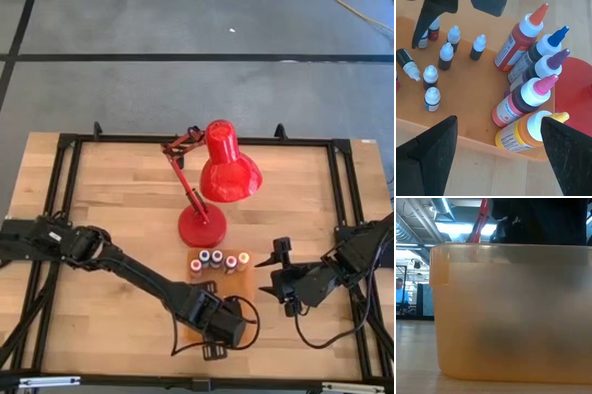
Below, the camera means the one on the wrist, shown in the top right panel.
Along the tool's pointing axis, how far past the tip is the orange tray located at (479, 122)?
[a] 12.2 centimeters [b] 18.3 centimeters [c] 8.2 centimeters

[a]

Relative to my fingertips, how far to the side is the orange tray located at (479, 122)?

1.6 centimeters left

